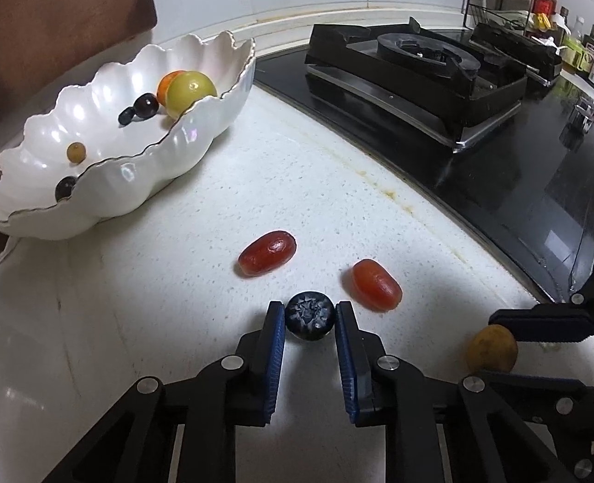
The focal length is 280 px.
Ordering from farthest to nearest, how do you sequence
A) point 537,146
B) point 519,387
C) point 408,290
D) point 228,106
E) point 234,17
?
point 234,17 → point 537,146 → point 228,106 → point 408,290 → point 519,387

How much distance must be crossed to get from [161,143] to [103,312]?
0.11 meters

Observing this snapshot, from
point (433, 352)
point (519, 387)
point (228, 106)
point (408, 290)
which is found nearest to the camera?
point (519, 387)

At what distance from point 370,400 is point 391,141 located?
19.3 cm

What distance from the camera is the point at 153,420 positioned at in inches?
2.12

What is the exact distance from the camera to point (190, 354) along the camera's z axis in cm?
12.9

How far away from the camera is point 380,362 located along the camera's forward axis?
0.258 ft

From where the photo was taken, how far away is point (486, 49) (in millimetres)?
393

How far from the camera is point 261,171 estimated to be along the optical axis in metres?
0.20

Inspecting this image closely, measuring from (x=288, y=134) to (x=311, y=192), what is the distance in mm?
71

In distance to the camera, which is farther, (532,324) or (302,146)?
(302,146)

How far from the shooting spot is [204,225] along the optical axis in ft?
0.57

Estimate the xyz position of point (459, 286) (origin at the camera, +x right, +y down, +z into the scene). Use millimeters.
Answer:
(90, 26, 139)

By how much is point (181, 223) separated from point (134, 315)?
0.222ft

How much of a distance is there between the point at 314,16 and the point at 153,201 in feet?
1.36

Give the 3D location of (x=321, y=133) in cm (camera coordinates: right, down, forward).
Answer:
(2.0, -8.9, 22.2)

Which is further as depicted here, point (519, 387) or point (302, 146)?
point (302, 146)

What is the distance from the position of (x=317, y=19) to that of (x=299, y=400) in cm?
52.3

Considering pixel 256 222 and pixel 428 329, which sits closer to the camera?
pixel 428 329

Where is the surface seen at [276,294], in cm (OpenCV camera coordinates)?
(-1.1, 2.7, 14.6)

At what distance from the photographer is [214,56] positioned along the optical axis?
0.806ft

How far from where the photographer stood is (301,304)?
120 mm

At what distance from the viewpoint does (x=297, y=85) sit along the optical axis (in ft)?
0.88
